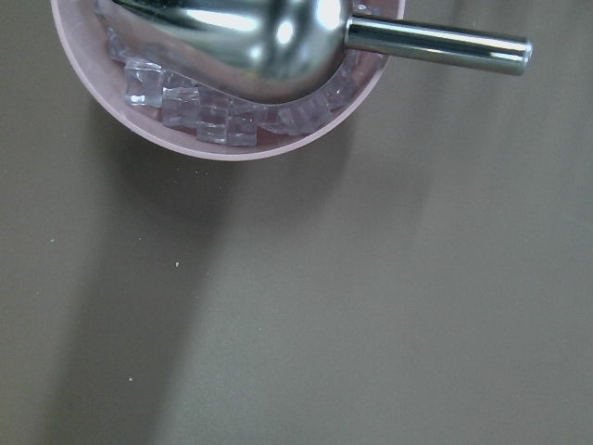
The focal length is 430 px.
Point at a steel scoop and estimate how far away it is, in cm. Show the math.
Location: (264, 51)
Opposite edges: (137, 51), (531, 51)
Apparent size = 531 - 137 = 394 px
Physical size ~ 22.2 cm
Distance = focal length * physical size / apparent size = 430 * 22.2 / 394 = 24.2 cm
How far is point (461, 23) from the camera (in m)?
0.337
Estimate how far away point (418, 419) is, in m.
0.345
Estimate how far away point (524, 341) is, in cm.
34.5
